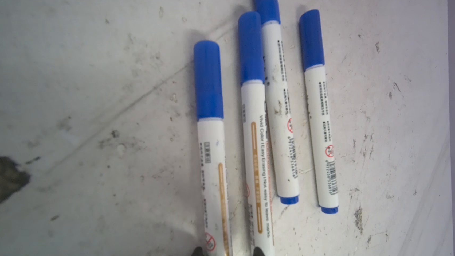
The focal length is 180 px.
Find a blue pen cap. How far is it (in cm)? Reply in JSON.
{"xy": [249, 22], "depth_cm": 9.9}
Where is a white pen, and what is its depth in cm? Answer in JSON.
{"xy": [313, 58], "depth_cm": 12.7}
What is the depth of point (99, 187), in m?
0.076
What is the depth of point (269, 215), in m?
0.106
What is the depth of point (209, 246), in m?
0.093
